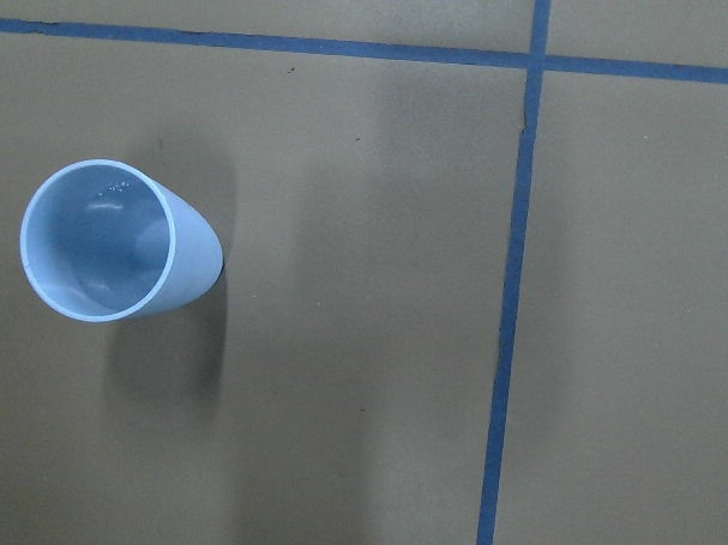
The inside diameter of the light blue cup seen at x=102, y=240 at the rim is 2.9 inches.
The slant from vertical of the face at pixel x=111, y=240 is 21°.
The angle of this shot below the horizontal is 84°.
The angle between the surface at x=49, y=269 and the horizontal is 85°.
